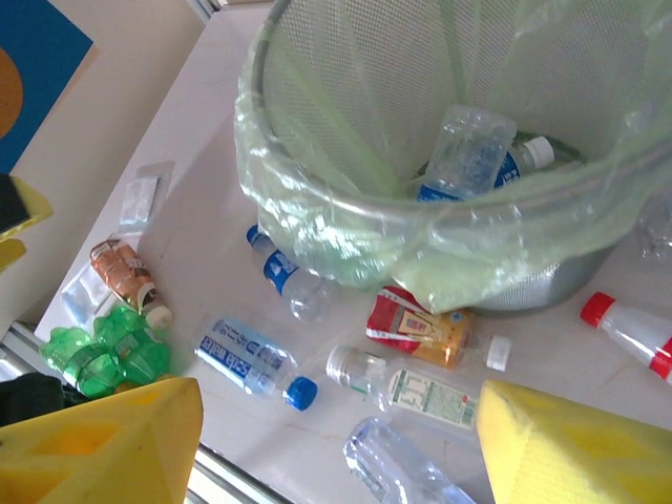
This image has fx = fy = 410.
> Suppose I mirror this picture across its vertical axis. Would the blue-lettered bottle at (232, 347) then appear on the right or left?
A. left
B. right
B.
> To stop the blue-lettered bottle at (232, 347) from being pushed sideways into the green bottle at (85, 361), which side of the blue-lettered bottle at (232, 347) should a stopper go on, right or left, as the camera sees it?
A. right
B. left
B.
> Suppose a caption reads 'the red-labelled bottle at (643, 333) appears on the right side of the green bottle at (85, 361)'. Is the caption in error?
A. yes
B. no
B.
